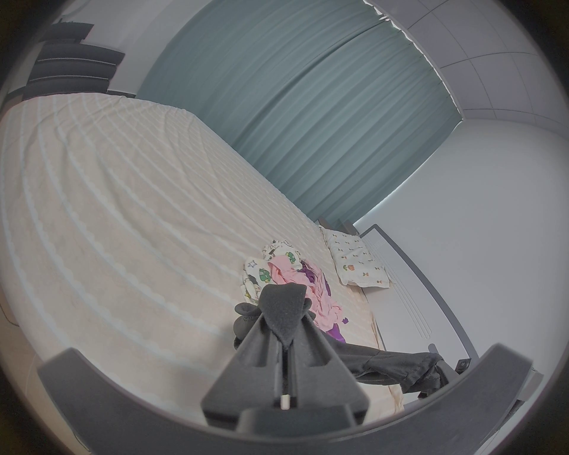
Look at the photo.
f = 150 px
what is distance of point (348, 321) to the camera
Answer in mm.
634 mm.
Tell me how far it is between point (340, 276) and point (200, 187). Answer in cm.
88.8 cm.
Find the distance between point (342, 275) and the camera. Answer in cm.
90.9 cm.
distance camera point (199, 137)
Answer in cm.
79.6 cm.
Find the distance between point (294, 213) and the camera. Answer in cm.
119.5 cm.
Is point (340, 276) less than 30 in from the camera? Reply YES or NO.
NO.
